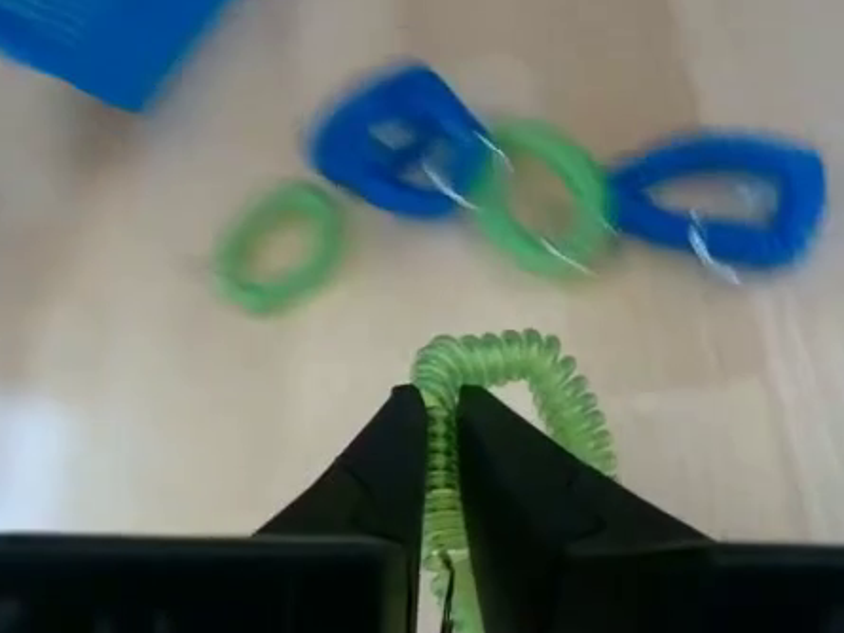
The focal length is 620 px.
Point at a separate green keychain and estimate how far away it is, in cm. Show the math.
Location: (298, 201)
Endpoints: (231, 301), (333, 199)
Span in pixels = √((333 - 231)² + (301 - 199)²) = 144 px
Real span ≈ 5.4 cm
Distance = focal length × real span / span in pixels = 620 × 5.4 / 144 = 23.2 cm
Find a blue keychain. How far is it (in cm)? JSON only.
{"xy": [757, 245], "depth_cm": 15.9}
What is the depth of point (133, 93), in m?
0.30
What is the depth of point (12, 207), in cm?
33.2
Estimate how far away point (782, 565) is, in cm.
3.5
